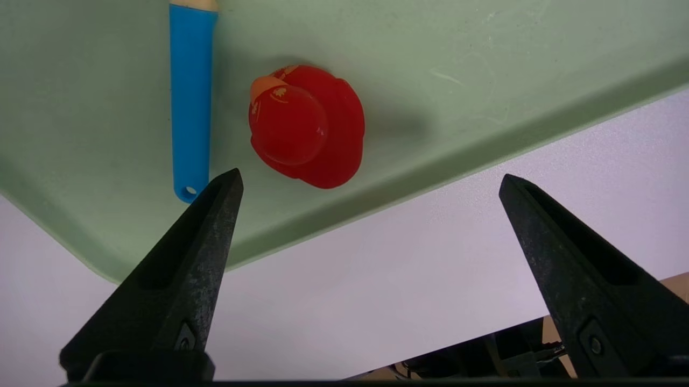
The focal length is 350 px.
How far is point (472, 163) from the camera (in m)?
0.163
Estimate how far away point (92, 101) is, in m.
0.143
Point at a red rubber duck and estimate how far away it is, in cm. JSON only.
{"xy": [307, 126], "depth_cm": 11.4}
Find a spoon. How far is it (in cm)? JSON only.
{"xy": [189, 102], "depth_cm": 12.9}
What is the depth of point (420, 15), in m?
0.134
